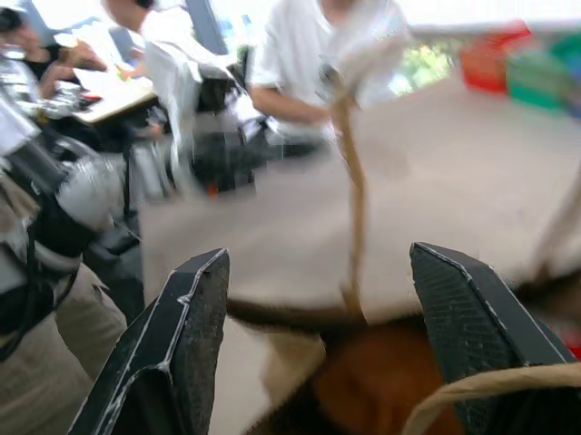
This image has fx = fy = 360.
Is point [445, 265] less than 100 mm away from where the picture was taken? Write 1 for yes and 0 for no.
1

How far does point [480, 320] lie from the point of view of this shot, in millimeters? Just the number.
68

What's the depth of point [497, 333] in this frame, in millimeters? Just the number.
63

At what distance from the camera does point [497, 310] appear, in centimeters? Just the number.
6.5

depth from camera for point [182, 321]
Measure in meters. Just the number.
0.066

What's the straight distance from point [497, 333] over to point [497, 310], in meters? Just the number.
0.005

